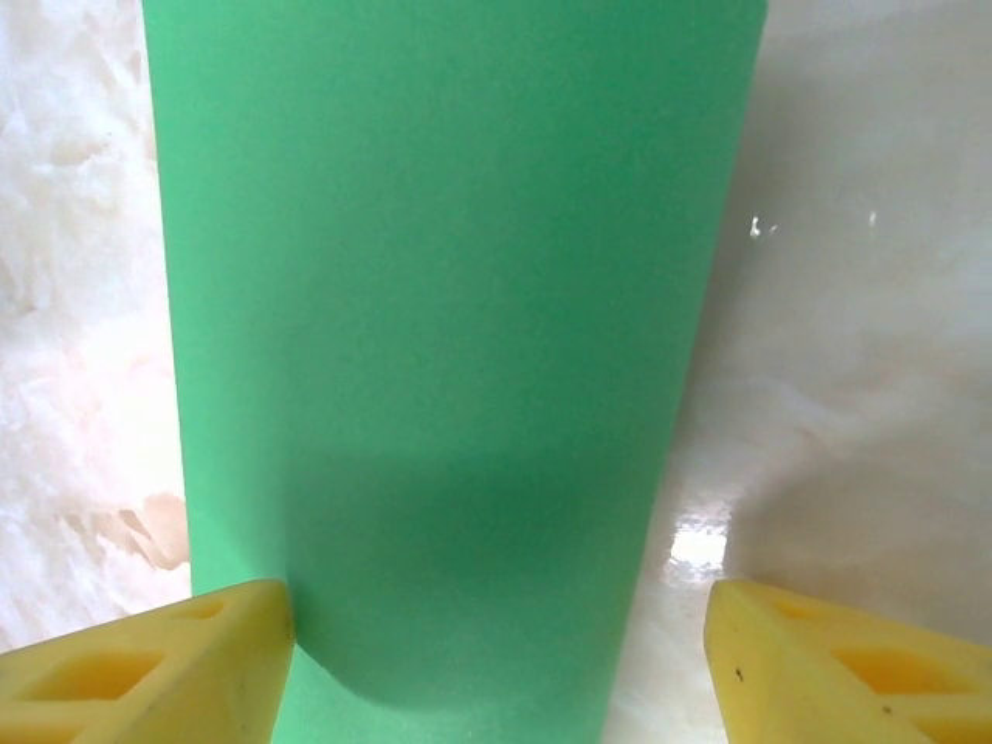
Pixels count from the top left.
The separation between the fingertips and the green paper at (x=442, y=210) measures 2.4 inches.
